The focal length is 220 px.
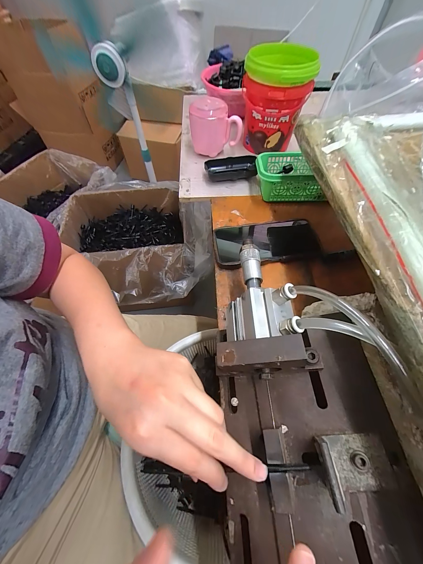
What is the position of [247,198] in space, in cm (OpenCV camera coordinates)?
(7.1, -16.3, 42.2)

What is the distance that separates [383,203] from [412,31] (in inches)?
15.21

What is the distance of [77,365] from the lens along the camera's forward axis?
1.048 feet

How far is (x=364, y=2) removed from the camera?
3.490 feet

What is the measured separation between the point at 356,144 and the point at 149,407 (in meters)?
0.32

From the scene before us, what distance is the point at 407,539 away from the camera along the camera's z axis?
0.15m

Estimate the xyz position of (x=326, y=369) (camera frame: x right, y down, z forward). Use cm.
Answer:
(11.3, 8.6, 21.3)

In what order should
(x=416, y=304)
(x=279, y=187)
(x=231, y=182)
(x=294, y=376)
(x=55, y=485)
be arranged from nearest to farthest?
1. (x=416, y=304)
2. (x=294, y=376)
3. (x=55, y=485)
4. (x=279, y=187)
5. (x=231, y=182)

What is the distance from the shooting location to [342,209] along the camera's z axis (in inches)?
8.43

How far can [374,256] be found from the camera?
0.18 metres

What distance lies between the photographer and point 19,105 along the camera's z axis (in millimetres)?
1364

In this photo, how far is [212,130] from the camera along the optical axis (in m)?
0.45

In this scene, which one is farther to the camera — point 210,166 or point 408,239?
point 210,166

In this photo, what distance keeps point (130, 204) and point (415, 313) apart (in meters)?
0.95

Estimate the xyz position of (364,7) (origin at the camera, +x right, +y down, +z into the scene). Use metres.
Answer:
(0.760, -1.360, 1.073)

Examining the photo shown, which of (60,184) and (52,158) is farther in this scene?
(60,184)

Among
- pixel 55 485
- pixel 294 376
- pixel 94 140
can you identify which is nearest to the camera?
pixel 294 376

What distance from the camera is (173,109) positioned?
0.90m

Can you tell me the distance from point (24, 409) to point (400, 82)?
592mm

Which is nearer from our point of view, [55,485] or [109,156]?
[55,485]

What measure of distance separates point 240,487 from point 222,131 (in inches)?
22.01

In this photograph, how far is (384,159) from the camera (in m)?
0.23

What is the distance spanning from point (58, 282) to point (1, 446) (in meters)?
0.17
